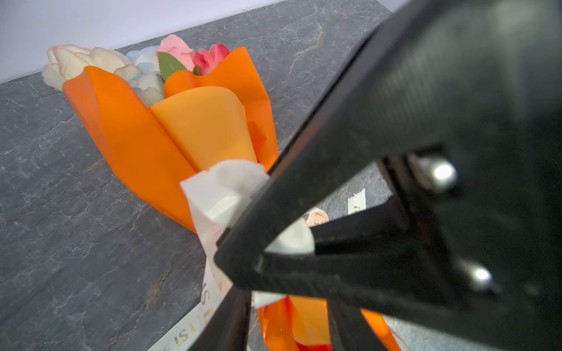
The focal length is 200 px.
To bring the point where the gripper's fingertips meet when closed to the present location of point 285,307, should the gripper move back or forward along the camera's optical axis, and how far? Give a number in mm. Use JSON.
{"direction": "forward", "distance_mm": 60}

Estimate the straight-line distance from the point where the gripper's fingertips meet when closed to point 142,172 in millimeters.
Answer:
152

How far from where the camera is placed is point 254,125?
24.0cm

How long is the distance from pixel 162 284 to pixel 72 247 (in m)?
0.106

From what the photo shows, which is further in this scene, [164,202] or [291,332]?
[164,202]

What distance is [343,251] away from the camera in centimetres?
6.5

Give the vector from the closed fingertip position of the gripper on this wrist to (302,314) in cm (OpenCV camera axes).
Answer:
(1.3, 4.1, 4.2)

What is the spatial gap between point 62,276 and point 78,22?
34.4 cm

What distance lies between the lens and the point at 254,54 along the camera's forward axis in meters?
0.373

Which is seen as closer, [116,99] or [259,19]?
[116,99]

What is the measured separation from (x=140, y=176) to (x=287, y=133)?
0.198m

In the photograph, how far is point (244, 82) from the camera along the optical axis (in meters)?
0.264

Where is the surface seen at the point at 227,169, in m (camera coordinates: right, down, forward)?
(-0.017, -0.001, 0.060)

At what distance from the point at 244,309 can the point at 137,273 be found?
197mm

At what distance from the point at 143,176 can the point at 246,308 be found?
14.5cm

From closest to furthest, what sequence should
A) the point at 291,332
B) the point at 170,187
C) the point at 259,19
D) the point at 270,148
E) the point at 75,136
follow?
the point at 291,332 < the point at 170,187 < the point at 270,148 < the point at 75,136 < the point at 259,19

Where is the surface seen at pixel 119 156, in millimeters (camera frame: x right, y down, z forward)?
(-144, -14, 171)

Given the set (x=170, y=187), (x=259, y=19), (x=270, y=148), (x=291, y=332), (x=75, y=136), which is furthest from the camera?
(x=259, y=19)

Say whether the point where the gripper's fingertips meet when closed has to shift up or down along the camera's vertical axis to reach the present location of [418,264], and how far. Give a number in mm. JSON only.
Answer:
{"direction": "up", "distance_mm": 29}

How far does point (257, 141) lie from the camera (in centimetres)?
23.0

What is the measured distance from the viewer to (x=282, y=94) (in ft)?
1.118

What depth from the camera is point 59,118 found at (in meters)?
0.271

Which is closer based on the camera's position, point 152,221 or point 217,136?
point 217,136

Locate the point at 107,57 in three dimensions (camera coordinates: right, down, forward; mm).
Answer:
(-197, -120, 219)

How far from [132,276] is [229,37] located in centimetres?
39.4

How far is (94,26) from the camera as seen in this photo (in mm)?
317

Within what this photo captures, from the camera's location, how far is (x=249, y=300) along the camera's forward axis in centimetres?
9.1
